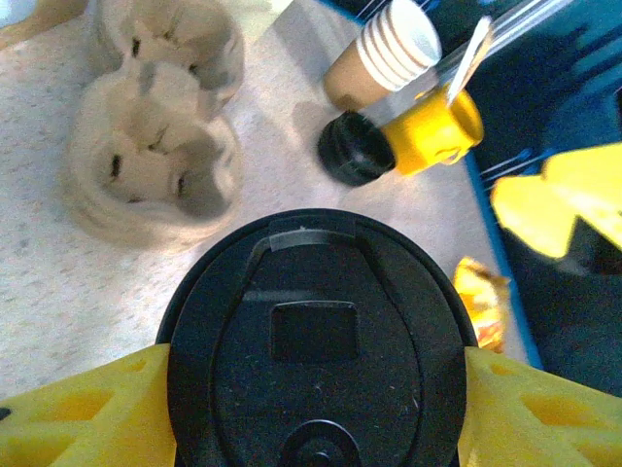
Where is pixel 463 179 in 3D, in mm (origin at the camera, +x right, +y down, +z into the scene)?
(294, -103, 730)

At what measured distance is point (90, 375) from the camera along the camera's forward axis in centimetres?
7.7

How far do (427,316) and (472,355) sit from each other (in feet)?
0.043

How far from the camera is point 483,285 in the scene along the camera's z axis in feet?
1.730

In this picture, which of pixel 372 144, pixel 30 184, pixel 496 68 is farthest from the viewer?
pixel 496 68

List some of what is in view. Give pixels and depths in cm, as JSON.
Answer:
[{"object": "round black plastic lid", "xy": [356, 150], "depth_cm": 42.8}]

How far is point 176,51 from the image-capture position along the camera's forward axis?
32.2 centimetres

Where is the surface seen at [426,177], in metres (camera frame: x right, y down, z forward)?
(0.193, -0.093, 0.634)

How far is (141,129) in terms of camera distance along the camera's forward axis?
26.7 cm

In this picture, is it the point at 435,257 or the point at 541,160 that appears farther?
the point at 541,160

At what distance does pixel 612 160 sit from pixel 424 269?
0.460 ft

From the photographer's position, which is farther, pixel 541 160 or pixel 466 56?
pixel 541 160

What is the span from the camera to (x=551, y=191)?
0.619 ft

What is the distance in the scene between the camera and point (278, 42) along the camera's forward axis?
0.494 meters

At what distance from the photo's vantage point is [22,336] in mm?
233

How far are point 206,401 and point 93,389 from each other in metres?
0.024

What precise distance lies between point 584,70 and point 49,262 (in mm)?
843

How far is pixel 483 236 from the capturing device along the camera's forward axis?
704mm
